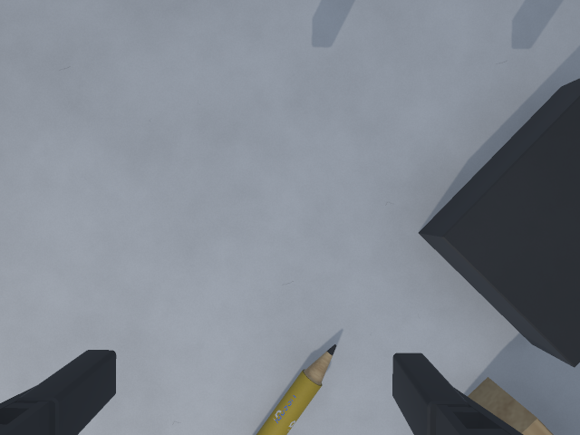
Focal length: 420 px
1. which is nearer, point (84, 5) or the box at (525, 228)
The box at (525, 228)
2. If I'm looking through this camera, how far away is point (7, 183)? Answer in metres.
0.253 m
3. How far is point (144, 72) from where the picture was taken? Answer in metres.
0.253 m
4. Tell me the distance between the camera and point (497, 196). Answer in metres.
0.215 m
5. Could you tell me how far apart point (120, 391) and the box at (525, 228) really are? Answer in metres.
0.245 m
6. 0.4 m: is point (486, 287) farther than that from the camera? Yes or no?
No
